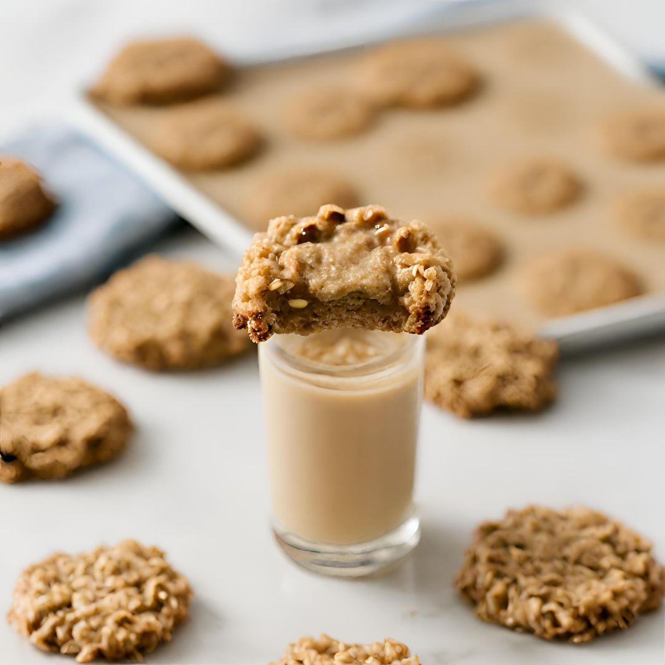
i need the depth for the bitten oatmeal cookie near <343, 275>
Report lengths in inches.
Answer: 19.9 in
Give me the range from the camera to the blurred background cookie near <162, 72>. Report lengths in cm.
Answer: 81.0 cm
